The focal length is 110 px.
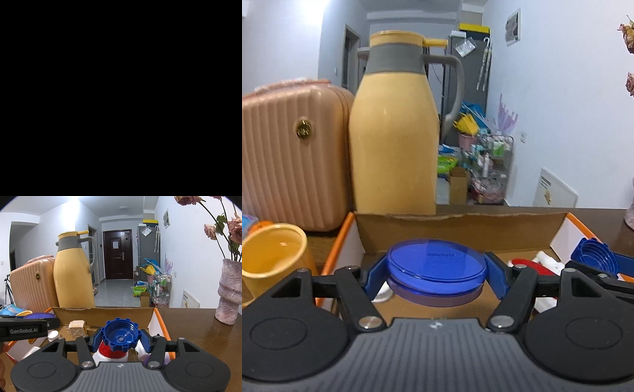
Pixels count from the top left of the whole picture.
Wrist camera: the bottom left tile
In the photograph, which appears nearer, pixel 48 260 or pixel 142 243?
pixel 48 260

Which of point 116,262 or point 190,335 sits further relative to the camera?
point 116,262

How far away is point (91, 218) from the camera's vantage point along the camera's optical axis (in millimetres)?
2777

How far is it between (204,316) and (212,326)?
7.5 cm

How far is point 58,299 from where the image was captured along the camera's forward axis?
36.6cm

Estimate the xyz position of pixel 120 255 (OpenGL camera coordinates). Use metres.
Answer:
(-0.050, 1.964, -4.170)

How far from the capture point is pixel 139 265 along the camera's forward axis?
269.0 centimetres

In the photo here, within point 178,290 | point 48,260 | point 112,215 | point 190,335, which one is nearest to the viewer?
point 190,335

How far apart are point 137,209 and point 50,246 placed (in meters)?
2.969

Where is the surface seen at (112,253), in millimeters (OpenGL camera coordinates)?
(-353, 2083, -4174)

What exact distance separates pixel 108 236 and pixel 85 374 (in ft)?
15.778

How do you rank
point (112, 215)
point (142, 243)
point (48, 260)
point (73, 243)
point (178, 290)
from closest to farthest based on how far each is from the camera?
point (73, 243) < point (48, 260) < point (178, 290) < point (142, 243) < point (112, 215)

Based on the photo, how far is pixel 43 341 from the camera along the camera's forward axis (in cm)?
25.8

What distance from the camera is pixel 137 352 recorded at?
22.4 cm

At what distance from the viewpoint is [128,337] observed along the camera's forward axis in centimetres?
13.8

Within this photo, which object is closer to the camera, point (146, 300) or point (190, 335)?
point (190, 335)

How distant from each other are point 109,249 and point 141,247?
6.844ft

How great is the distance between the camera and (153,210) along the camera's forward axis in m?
2.401

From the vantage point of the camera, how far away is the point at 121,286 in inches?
148.15

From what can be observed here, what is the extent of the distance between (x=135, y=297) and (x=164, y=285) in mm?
1150

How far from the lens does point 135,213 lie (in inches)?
120.66

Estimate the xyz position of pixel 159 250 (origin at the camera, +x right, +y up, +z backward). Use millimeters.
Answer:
(948, 1336, -2441)

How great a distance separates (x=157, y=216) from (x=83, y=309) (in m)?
3.181
